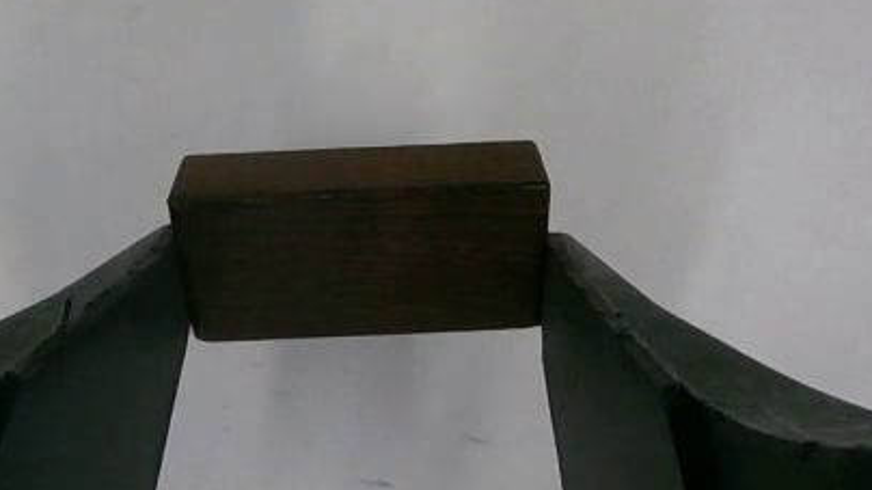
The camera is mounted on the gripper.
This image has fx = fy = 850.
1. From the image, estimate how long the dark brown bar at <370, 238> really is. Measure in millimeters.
58 mm
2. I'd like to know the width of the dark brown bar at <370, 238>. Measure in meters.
0.031 m
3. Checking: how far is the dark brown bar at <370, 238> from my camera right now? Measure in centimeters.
13.4 cm
